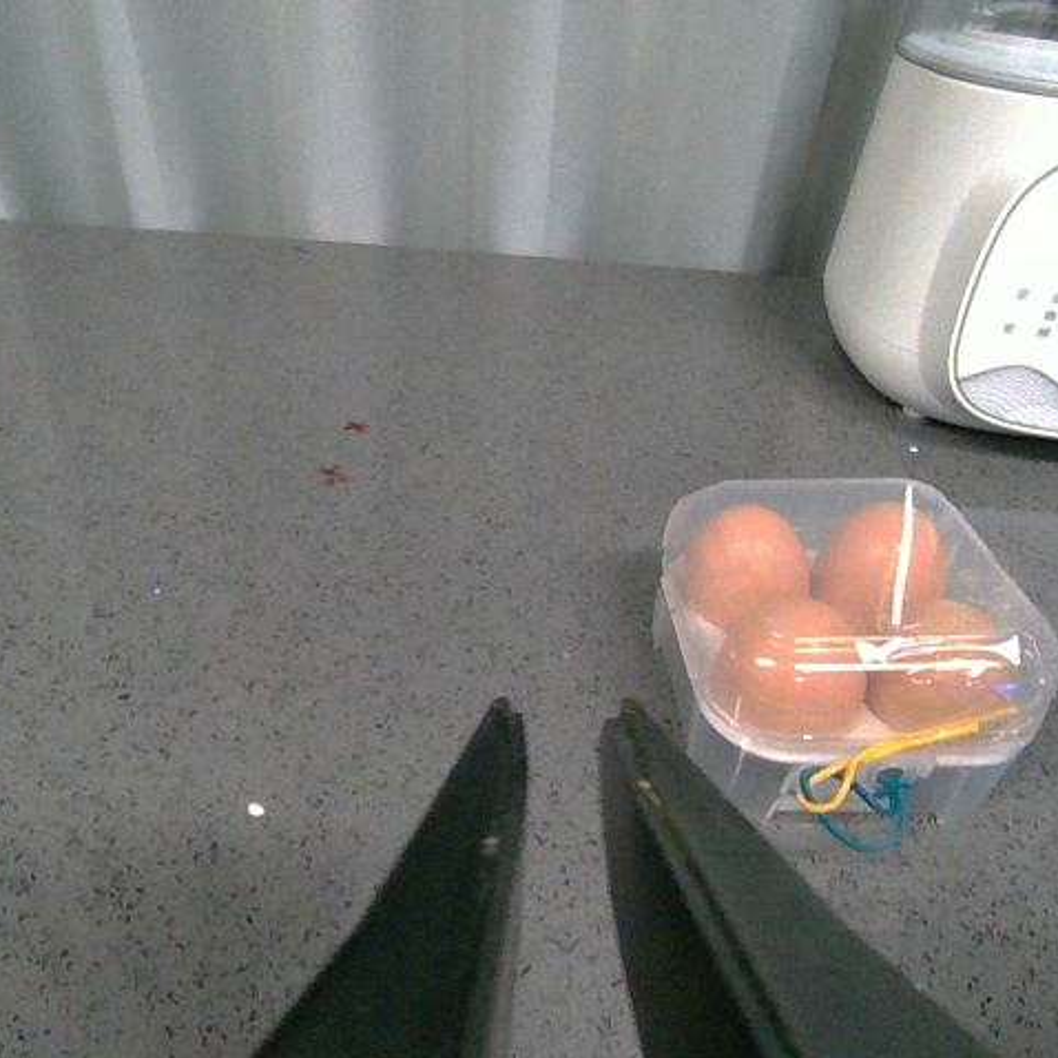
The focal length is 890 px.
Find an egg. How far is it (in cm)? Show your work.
Pixel: (744, 563)
Endpoints: (682, 587), (799, 539)
Size in the image = sqrt((799 - 682)^2 + (587 - 539)^2) = 126 px
Physical size ≈ 4.2 cm
Depth = focal length * physical size / size in the image = 890 * 4.2 / 126 = 29.7 cm
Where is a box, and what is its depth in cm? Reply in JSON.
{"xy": [837, 620], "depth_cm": 24.9}
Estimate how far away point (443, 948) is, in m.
0.063
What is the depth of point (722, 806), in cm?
8.0
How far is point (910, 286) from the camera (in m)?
0.444
